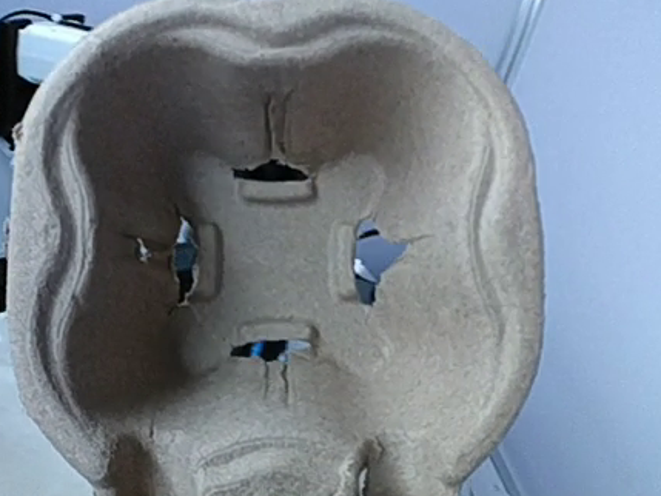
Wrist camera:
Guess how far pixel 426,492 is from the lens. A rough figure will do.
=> Pixel 426,492 is at a depth of 9 centimetres.
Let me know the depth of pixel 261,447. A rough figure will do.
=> From where the picture was taken, pixel 261,447 is about 9 centimetres away.
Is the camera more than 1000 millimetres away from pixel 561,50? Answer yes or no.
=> no
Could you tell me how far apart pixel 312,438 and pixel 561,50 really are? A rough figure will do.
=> From pixel 312,438 to pixel 561,50 it is 89 centimetres.
